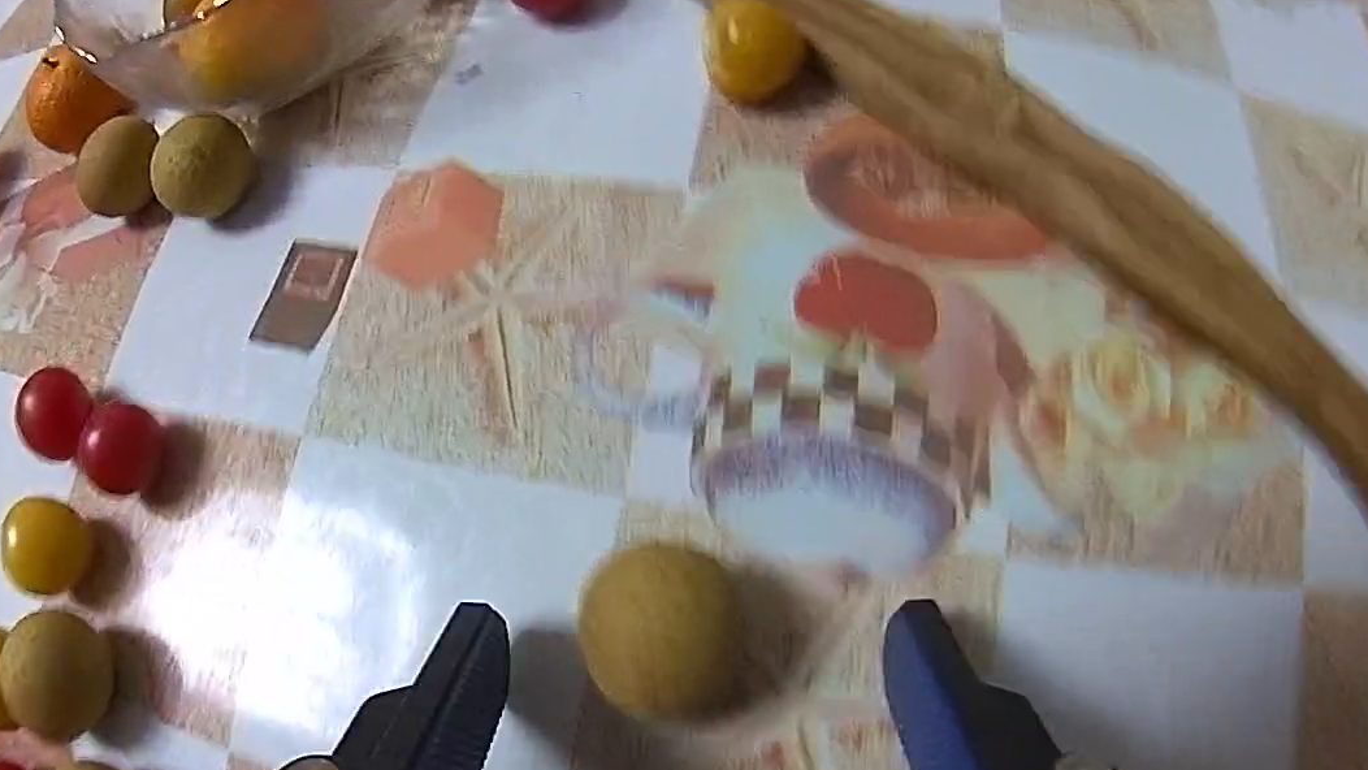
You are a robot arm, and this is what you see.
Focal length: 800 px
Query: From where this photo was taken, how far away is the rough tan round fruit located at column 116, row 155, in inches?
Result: 6.1 in
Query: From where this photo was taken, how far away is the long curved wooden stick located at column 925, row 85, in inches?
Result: 6.0 in
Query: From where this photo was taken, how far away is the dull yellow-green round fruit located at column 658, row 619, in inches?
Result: 4.4 in
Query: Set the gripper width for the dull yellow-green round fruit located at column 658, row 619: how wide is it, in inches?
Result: 0.9 in
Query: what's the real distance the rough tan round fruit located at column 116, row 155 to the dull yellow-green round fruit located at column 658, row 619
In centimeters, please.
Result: 17.5 cm
